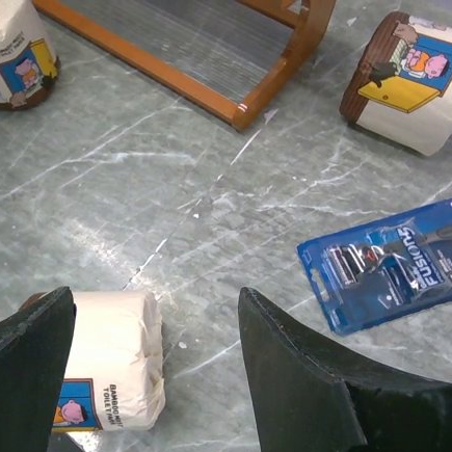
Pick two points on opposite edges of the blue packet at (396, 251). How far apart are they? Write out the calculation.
Real span ≈ 10.1 cm
Opposite edges: (386, 219), (415, 312)
Span in pixels = √((415 − 386)² + (312 − 219)²) = 97 px
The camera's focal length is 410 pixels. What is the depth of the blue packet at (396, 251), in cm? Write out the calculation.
Distance from the camera = focal length × real span / span in pixels = 410 × 10.1 / 97 = 42.7 cm
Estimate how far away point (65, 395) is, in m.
0.302
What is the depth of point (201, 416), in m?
0.382
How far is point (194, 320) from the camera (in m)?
0.415
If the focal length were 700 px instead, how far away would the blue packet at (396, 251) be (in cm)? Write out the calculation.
Distance from the camera = focal length × real span / span in pixels = 700 × 10.1 / 97 = 72.9 cm
